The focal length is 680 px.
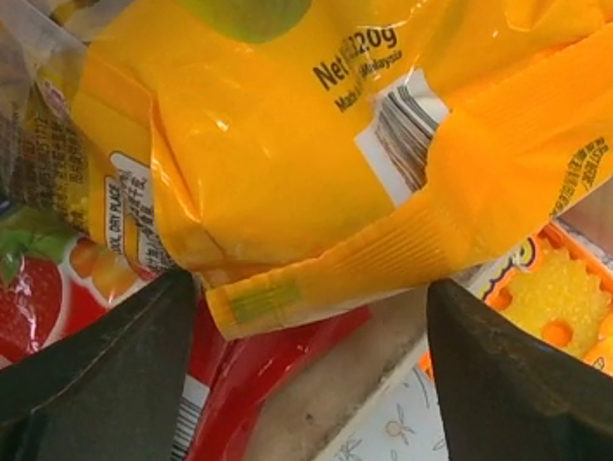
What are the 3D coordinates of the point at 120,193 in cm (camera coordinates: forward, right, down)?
(13.9, -3.8, -0.8)

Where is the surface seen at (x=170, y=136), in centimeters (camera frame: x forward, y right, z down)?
(12.2, -2.4, -1.7)

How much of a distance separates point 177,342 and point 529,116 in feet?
0.27

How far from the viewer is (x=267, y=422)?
0.20 meters

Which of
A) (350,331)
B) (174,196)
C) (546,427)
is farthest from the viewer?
(350,331)

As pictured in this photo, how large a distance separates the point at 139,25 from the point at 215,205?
0.125ft

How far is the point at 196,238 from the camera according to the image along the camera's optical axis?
125mm

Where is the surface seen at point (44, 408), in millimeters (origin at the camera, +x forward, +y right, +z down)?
(77, -29, 20)

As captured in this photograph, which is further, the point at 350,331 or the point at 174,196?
the point at 350,331

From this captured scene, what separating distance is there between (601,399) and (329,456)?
0.13m

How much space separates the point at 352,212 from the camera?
0.13 meters

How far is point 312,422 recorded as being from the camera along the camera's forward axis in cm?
19.5

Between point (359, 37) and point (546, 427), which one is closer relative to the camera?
point (546, 427)

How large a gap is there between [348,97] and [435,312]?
47mm

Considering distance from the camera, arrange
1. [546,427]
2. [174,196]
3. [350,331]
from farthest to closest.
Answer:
[350,331], [174,196], [546,427]

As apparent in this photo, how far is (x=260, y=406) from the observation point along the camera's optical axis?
184 mm

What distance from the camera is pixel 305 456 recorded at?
0.19 metres

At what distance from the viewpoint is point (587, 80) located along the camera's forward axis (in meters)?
0.14

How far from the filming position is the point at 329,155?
5.02 inches

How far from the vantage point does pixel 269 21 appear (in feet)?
0.42

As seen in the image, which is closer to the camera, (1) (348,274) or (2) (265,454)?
(1) (348,274)

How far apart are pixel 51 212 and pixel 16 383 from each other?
8.4 centimetres
